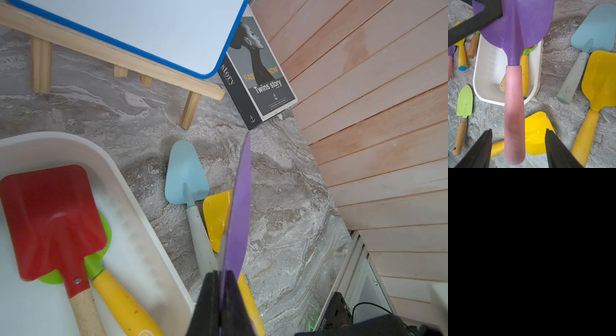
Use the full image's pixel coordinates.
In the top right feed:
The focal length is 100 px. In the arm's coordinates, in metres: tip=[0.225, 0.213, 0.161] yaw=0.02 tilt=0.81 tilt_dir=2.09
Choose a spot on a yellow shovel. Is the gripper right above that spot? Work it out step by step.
Yellow shovel: pixel (612, 78)
Where the gripper would land: (524, 133)
Error right in the image ≈ 0.113 m
Error up in the image ≈ 0.068 m
Image right, in the arm's axes = (cos(yaw), sin(yaw)) = (cos(0.02), sin(0.02)) = (1.000, 0.020)
Image up, in the arm's axes = (-sin(yaw), cos(yaw)) = (-0.020, 1.000)
Move = error right * image right + error up * image up = 0.113 * (1.000, 0.020) + 0.068 * (-0.020, 1.000) = (0.112, 0.070) m
Target = tip + move = (0.225, 0.213) + (0.112, 0.070) = (0.337, 0.283) m
Length of the move = sqrt(0.112^2 + 0.070^2) = 0.132 m
Lined up (within 0.02 m)? 0.132 >= 0.02, so no
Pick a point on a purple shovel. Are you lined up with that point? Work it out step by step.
Purple shovel: pixel (513, 34)
Where the gripper would land: (524, 133)
Error right in the image ≈ 0.000 m
Error up in the image ≈ 0.088 m
Image right, in the arm's axes = (cos(yaw), sin(yaw)) = (cos(0.02), sin(0.02)) = (1.000, 0.020)
Image up, in the arm's axes = (-sin(yaw), cos(yaw)) = (-0.020, 1.000)
Move = error right * image right + error up * image up = 0.000 * (1.000, 0.020) + 0.088 * (-0.020, 1.000) = (-0.002, 0.088) m
Target = tip + move = (0.225, 0.213) + (-0.002, 0.088) = (0.223, 0.301) m
Length of the move = sqrt((-0.002)^2 + 0.088^2) = 0.088 m
Lined up (within 0.02 m)? 0.088 >= 0.02, so no
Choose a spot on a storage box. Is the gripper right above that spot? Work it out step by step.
Storage box: pixel (489, 65)
Where the gripper would land: (524, 133)
Error right in the image ≈ -0.159 m
Error up in the image ≈ 0.122 m
Image right, in the arm's axes = (cos(yaw), sin(yaw)) = (cos(0.02), sin(0.02)) = (1.000, 0.020)
Image up, in the arm's axes = (-sin(yaw), cos(yaw)) = (-0.020, 1.000)
Move = error right * image right + error up * image up = -0.159 * (1.000, 0.020) + 0.122 * (-0.020, 1.000) = (-0.161, 0.119) m
Target = tip + move = (0.225, 0.213) + (-0.161, 0.119) = (0.064, 0.332) m
Length of the move = sqrt((-0.161)^2 + 0.119^2) = 0.200 m
Lined up (within 0.02 m)? 0.200 >= 0.02, so no
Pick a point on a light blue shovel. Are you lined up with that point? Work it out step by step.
Light blue shovel: pixel (596, 27)
Where the gripper would land: (524, 133)
Error right in the image ≈ 0.101 m
Error up in the image ≈ 0.166 m
Image right, in the arm's axes = (cos(yaw), sin(yaw)) = (cos(0.02), sin(0.02)) = (1.000, 0.020)
Image up, in the arm's axes = (-sin(yaw), cos(yaw)) = (-0.020, 1.000)
Move = error right * image right + error up * image up = 0.101 * (1.000, 0.020) + 0.166 * (-0.020, 1.000) = (0.098, 0.168) m
Target = tip + move = (0.225, 0.213) + (0.098, 0.168) = (0.323, 0.381) m
Length of the move = sqrt(0.098^2 + 0.168^2) = 0.194 m
Lined up (within 0.02 m)? 0.194 >= 0.02, so no
